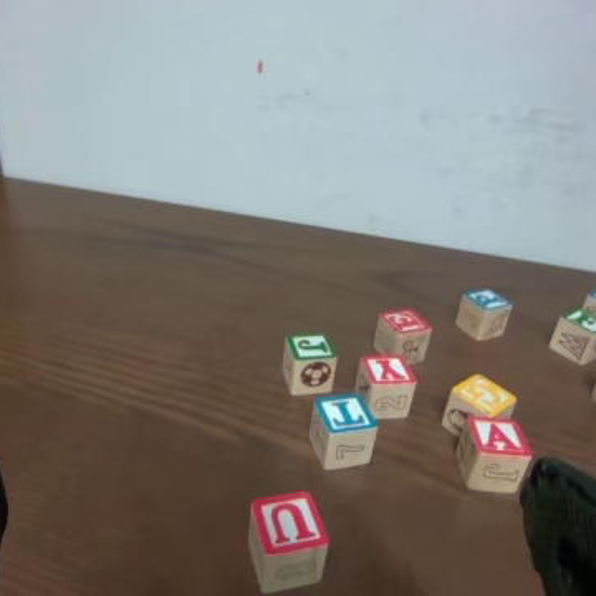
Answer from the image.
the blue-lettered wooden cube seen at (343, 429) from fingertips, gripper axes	1.9 inches to the right, 5.0 inches down and 6.7 inches forward
